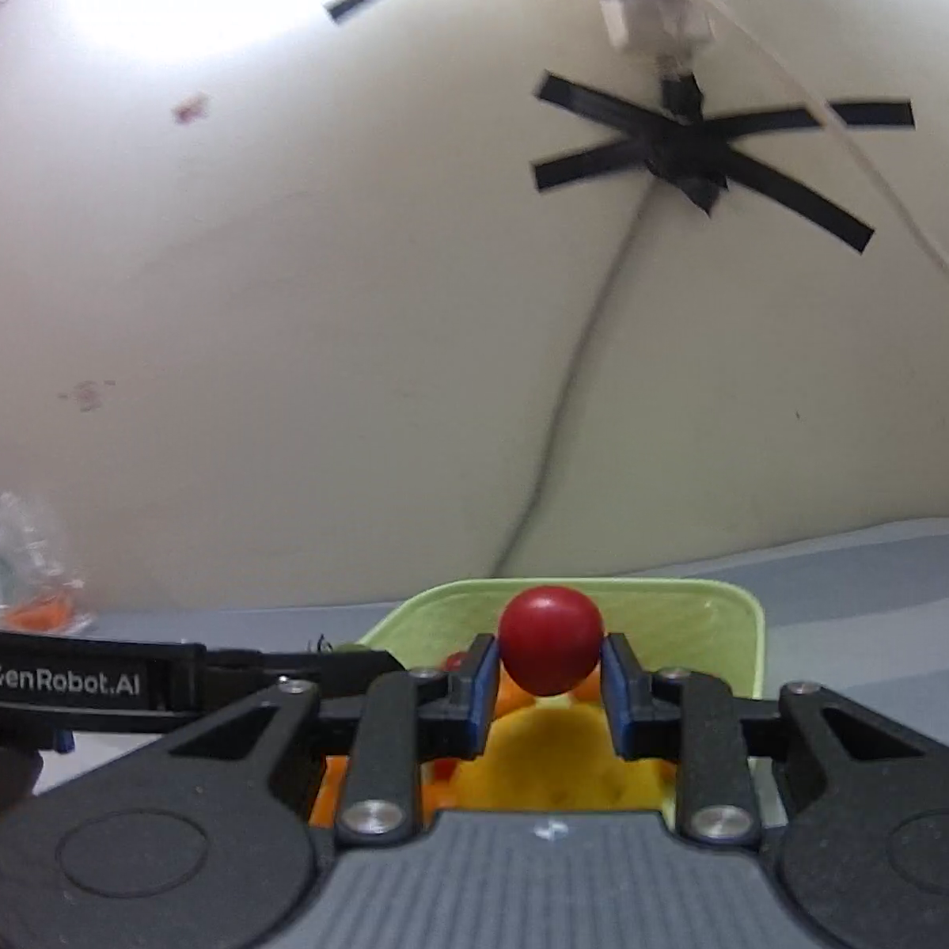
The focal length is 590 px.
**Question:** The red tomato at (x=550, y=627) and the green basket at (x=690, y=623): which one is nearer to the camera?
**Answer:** The red tomato

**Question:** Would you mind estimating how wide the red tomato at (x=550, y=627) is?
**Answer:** Around 2.4 cm

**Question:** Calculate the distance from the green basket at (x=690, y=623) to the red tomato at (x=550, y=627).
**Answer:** Around 13.2 cm

